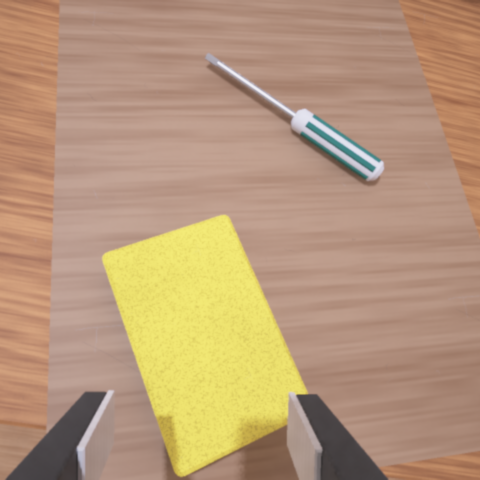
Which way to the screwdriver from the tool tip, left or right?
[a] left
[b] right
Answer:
[b]
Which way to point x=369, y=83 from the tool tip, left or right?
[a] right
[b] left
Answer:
[a]
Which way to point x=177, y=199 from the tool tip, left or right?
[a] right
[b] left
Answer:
[b]
